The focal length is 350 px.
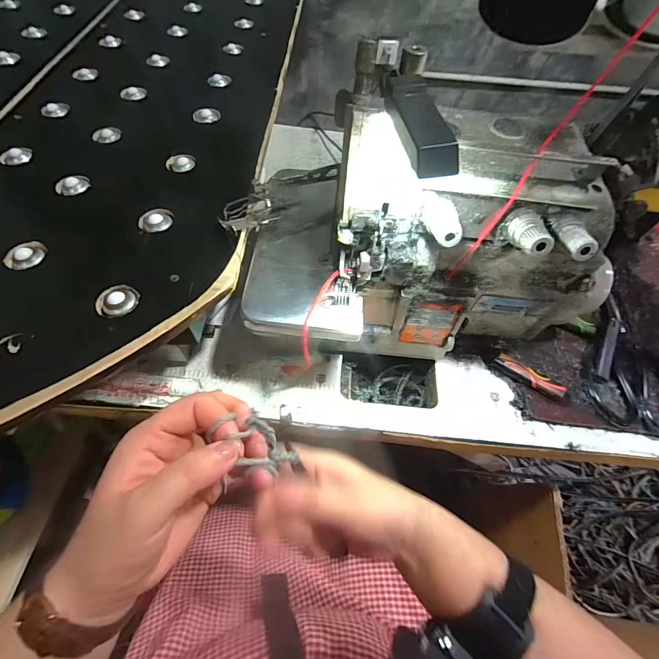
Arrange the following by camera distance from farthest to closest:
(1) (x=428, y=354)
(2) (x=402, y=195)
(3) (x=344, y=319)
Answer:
1. (1) (x=428, y=354)
2. (3) (x=344, y=319)
3. (2) (x=402, y=195)

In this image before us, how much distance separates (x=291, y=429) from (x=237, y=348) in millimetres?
112

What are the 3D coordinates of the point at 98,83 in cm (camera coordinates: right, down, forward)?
(-32.6, -34.7, 49.1)

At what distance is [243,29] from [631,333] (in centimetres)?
77.3

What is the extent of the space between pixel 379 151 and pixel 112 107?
1.388 feet

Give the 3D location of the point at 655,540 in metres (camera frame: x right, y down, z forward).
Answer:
(0.606, 0.392, 0.646)

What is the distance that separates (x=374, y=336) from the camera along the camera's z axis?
1.249 feet

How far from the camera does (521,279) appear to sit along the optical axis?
0.33 metres

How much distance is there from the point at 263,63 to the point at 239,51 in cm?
6.2

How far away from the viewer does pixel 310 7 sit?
1.39 metres

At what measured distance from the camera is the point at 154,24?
1.930 feet

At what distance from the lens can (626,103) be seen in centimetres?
30.8

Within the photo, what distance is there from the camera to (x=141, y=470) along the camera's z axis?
18.7 centimetres

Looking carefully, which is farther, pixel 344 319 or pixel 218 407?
pixel 344 319

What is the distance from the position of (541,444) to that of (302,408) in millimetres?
262

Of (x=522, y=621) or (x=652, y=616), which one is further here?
(x=652, y=616)

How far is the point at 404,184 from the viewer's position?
262mm

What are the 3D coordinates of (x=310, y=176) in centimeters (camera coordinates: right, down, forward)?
(-2.0, -15.8, 35.9)

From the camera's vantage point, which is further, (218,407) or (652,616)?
(652,616)

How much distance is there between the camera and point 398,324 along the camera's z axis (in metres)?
0.36

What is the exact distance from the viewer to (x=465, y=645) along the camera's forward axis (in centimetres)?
22.7

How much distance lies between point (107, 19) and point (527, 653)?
961mm

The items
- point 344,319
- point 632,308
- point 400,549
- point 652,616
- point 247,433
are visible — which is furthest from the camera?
point 652,616
